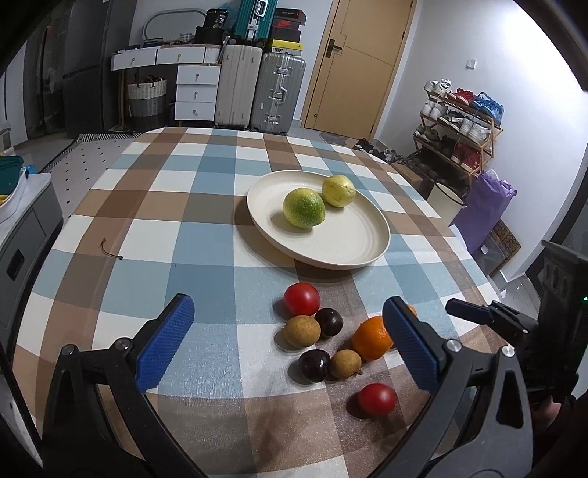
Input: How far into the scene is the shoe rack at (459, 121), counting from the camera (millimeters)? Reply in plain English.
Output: The range from the camera to the shoe rack at (459, 121) is 1111 mm.
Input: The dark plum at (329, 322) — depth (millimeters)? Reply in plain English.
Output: The depth of the dark plum at (329, 322) is 177 mm.
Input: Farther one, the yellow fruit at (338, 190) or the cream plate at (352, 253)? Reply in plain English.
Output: Seen from the camera, of the yellow fruit at (338, 190) and the cream plate at (352, 253) the further one is the yellow fruit.
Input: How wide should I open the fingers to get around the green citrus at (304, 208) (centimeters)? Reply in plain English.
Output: From the image, the width of the green citrus at (304, 208) is estimated at 4.9 cm.
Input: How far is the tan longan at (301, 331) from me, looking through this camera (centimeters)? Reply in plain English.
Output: The distance between the lens and the tan longan at (301, 331) is 16.2 cm.
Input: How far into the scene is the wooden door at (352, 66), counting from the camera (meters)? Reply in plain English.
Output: In camera coordinates, the wooden door at (352, 66) has a depth of 1.884 m.
